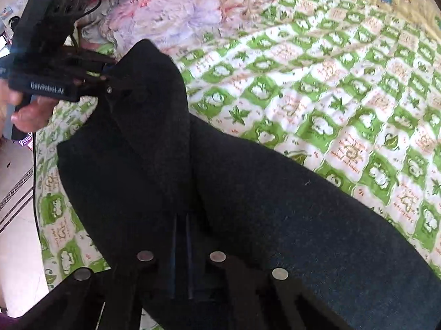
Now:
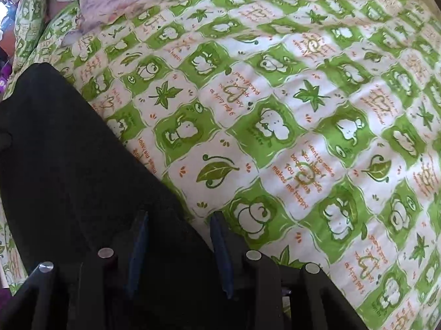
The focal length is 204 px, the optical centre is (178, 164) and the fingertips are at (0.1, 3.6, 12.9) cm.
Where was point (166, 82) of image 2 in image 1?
[236, 107]
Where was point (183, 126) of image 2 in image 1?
[262, 135]
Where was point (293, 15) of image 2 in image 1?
[310, 51]
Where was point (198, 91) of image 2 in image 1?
[264, 111]
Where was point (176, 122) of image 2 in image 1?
[256, 133]
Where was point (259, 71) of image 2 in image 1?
[301, 93]
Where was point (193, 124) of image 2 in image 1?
[268, 133]
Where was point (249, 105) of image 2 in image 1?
[303, 116]
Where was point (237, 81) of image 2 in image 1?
[289, 101]
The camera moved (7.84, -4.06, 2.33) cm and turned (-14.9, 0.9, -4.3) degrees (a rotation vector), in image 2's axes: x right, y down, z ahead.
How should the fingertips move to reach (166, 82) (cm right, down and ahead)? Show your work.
Match in image 1: (236, 107)
Lens distortion: small
With the camera's turn undone = (236, 107) rotated by (14.9, -0.9, 4.3) degrees = (246, 49)
Parallax in x = 246 - 166 = 80 px
Pixels from centre = 246 - 178 = 68 px
Depth = (focal length × move right - pixels from centre × move ahead) / parallax = (204 × 7.84 - 68 × 2.33) / 80 = (1599.36 - 158.44) / 80 = 1440.92 / 80 = 18.0 cm
Right of the camera ≈ -1.2 cm
Down from the camera ≈ -7.7 cm
From the fingertips = (right, down, depth) - fingertips = (-1.2, -7.7, 18.0) - (0.1, 3.6, 12.9) = (-1.3, -11.3, 5.1) cm
Between the fingers? no
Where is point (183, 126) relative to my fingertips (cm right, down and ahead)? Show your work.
Match in image 1: (262, 135)
Lens distortion: too large to triangulate
Depth by eye ≈ 15.0 cm
Right of the camera = (x - centre x) × depth / focal length = (183 - 178) × 15.0 / 204 = 0.4 cm
Down from the camera = (y - centre y) × depth / focal length = (126 - 164) × 15.0 / 204 = -2.8 cm
From the fingertips = (right, down, depth) - fingertips = (0.4, -2.8, 15.0) - (0.1, 3.6, 12.9) = (0.3, -6.4, 2.1) cm
Between the fingers? no
